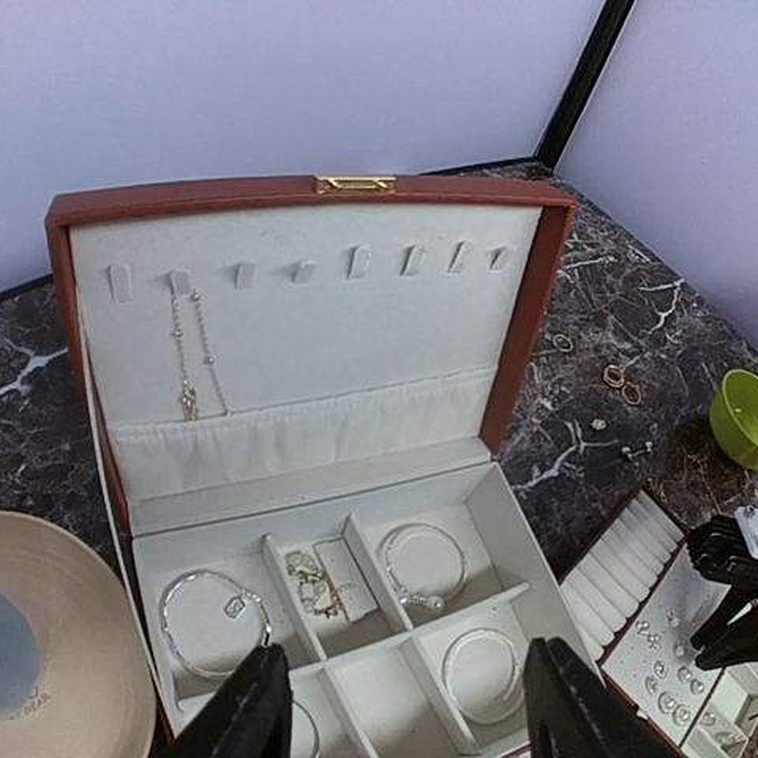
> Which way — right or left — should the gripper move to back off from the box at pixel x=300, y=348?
Right
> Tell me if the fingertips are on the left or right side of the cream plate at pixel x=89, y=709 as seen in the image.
Right
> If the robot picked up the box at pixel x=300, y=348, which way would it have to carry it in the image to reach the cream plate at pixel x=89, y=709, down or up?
Down
